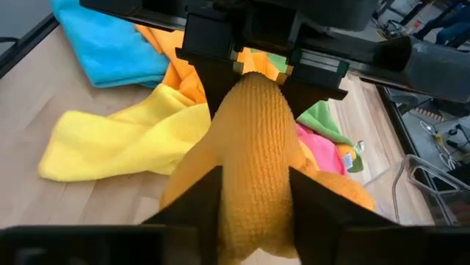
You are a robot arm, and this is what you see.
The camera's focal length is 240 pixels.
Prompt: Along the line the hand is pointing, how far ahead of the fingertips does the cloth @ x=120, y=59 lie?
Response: 25.9 centimetres

